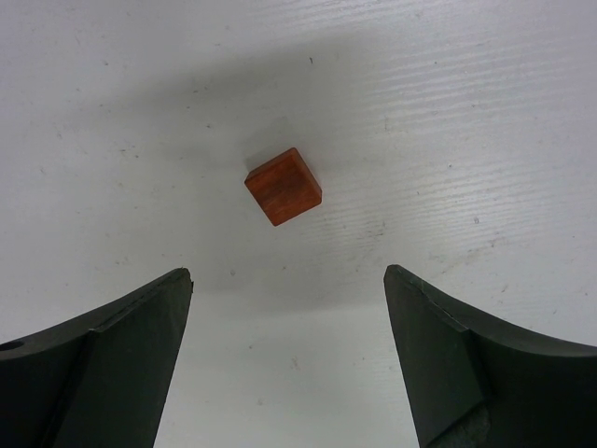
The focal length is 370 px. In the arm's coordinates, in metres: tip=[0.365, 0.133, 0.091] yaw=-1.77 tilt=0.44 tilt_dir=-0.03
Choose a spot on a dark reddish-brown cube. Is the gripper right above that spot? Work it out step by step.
Dark reddish-brown cube: at (283, 186)
Spot straight below the gripper: (300, 212)
Gap right in the image ≈ -0.007 m
Gap up in the image ≈ 0.021 m
Image right, in the arm's axes = (cos(yaw), sin(yaw)) = (cos(-1.77), sin(-1.77)) = (-0.198, -0.980)
Image up, in the arm's axes = (-sin(yaw), cos(yaw)) = (0.980, -0.198)
Move = gap right · image right + gap up · image up = -0.007 · (-0.198, -0.980) + 0.021 · (0.980, -0.198) = (0.022, 0.003) m
Target = tip + move = (0.365, 0.133) + (0.022, 0.003) = (0.387, 0.136) m
Distance to move = √(0.022² + 0.003²) = 0.022 m
Lined up (within 0.02 m)? 0.022 ≥ 0.02, so no
